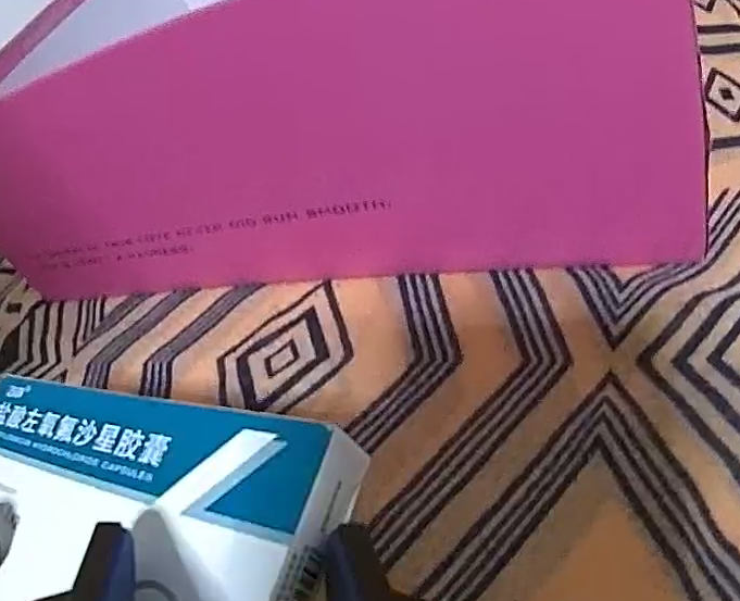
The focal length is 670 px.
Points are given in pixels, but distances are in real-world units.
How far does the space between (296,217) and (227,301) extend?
5.1cm

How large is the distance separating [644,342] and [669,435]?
29 mm

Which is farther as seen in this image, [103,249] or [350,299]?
[103,249]

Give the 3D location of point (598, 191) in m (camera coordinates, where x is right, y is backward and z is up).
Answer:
(0.063, -0.175, 0.030)

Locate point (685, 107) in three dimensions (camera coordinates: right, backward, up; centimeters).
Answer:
(7.9, -14.7, 4.8)

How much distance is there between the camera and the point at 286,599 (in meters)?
0.109

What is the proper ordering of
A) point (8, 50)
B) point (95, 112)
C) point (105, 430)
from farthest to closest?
point (8, 50) → point (95, 112) → point (105, 430)

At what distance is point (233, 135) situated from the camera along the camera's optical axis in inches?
7.54

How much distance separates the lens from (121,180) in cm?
21.7

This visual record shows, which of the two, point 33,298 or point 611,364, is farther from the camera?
point 33,298

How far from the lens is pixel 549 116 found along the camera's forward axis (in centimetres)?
16.2

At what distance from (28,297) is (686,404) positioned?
0.297 meters

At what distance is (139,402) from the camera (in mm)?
143

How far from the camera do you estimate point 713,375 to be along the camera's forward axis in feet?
0.502

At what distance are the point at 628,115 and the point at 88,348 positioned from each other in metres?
0.217

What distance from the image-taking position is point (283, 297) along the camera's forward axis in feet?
0.775

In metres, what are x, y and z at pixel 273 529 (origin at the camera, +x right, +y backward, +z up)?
(-0.016, -0.112, -0.040)

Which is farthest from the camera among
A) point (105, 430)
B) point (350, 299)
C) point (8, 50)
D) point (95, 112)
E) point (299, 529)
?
point (8, 50)

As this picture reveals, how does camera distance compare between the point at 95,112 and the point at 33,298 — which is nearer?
the point at 95,112

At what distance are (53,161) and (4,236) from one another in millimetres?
70

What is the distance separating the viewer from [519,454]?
15.8 centimetres

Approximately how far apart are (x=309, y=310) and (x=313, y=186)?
1.79 inches

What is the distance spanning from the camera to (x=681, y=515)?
132 millimetres
